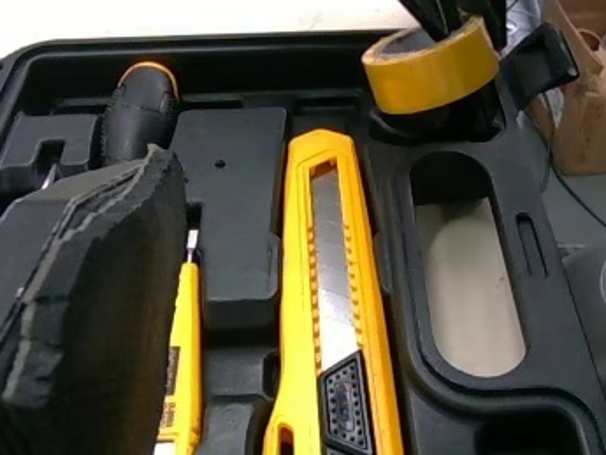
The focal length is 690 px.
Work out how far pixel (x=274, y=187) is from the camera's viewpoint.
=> 9.1 inches
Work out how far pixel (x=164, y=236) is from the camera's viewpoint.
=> 3.4 inches
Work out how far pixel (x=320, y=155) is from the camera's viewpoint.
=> 9.6 inches
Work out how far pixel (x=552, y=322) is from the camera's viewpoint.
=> 7.0 inches
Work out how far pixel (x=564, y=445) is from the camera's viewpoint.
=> 6.4 inches
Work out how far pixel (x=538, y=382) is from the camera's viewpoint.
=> 6.5 inches
